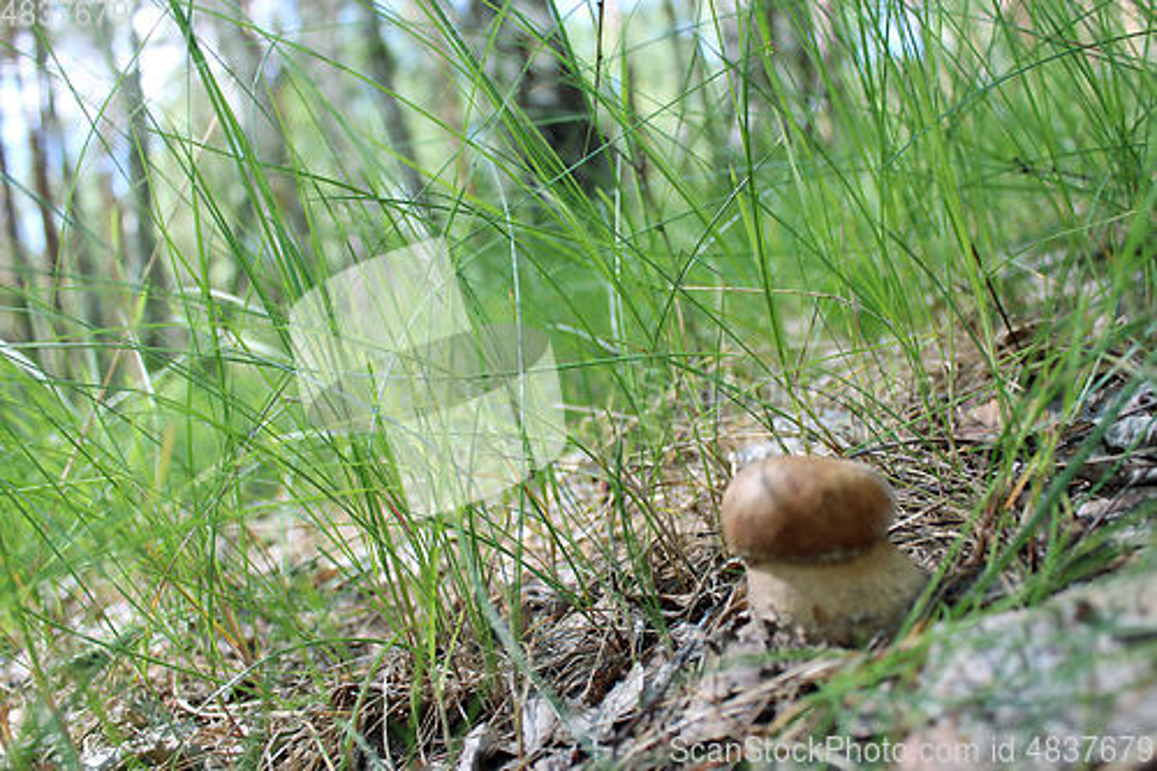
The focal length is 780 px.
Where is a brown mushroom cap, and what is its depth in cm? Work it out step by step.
Pixel: (806, 510)
Endpoints: (723, 515), (894, 505)
Size in the image = √((894 - 723)² + (515 - 505)²) = 171 px
Physical size ≈ 5.7 cm
Depth = focal length · physical size / size in the image = 780 · 5.7 / 171 = 26.0 cm
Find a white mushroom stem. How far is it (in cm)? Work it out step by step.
Pixel: (836, 596)
Endpoints: (748, 600), (924, 584)
Size in the image = √((924 - 748)² + (600 - 584)²) = 177 px
Physical size ≈ 6.0 cm
Depth = focal length · physical size / size in the image = 780 · 6.0 / 177 = 26.4 cm
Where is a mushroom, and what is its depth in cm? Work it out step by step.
Pixel: (820, 549)
Endpoints: (748, 466), (892, 630)
Size in the image = √((892 - 748)² + (630 - 466)²) = 218 px
Physical size ≈ 7.3 cm
Depth = focal length · physical size / size in the image = 780 · 7.3 / 218 = 26.1 cm
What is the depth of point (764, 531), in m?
0.26
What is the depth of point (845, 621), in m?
0.26
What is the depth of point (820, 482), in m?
0.26
